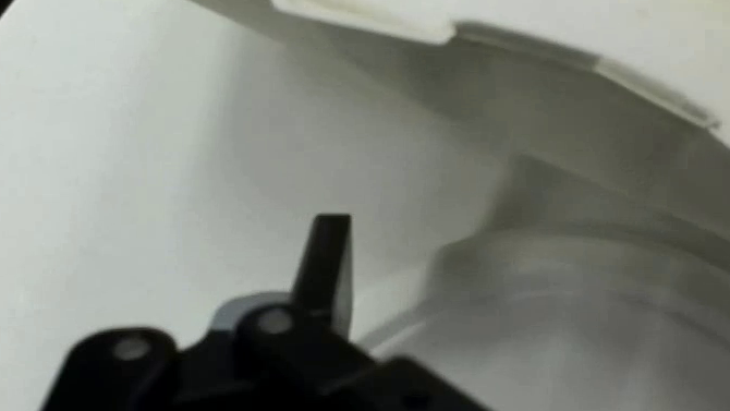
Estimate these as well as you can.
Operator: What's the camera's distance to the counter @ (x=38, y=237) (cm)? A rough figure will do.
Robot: Its depth is about 22 centimetres.
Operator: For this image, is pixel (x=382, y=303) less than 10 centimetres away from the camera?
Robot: no
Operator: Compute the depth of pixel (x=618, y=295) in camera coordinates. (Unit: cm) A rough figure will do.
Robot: About 23 centimetres from the camera.
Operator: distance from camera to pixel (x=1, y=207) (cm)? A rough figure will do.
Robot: About 22 centimetres from the camera.
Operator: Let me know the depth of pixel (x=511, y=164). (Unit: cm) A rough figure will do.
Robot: Approximately 24 centimetres.
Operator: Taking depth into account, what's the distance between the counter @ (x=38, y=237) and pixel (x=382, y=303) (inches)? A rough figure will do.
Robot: It's about 4 inches.
